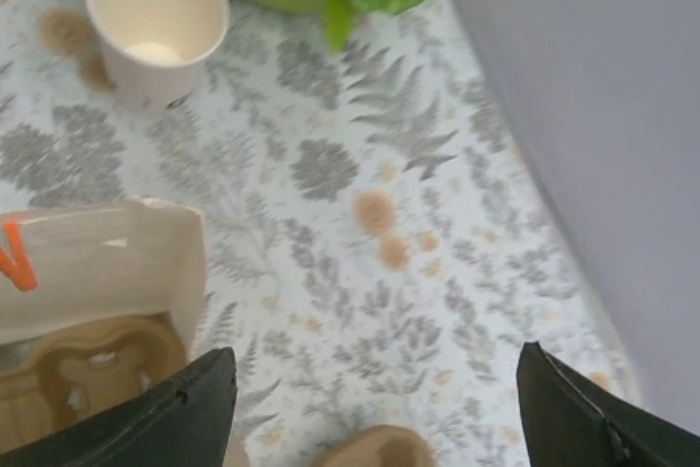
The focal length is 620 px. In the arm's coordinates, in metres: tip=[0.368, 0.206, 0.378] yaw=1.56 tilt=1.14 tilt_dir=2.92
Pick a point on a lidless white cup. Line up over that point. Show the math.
Lidless white cup: at (157, 3)
Spot straight below the gripper: (193, 407)
Gap right in the image ≈ -0.054 m
Gap up in the image ≈ 0.283 m
Image right, in the arm's axes = (cos(yaw), sin(yaw)) = (cos(1.56), sin(1.56)) = (0.011, 1.000)
Image up, in the arm's axes = (-sin(yaw), cos(yaw)) = (-1.000, 0.011)
Move = gap right × image right + gap up × image up = -0.054 × (0.011, 1.000) + 0.283 × (-1.000, 0.011) = (-0.284, -0.051) m
Target = tip + move = (0.368, 0.206) + (-0.284, -0.051) = (0.084, 0.155) m
Distance to move = √((-0.284)² + (-0.051)²) = 0.289 m
Lined up before moving (within 0.02 m)? 0.289 ≥ 0.02, so no
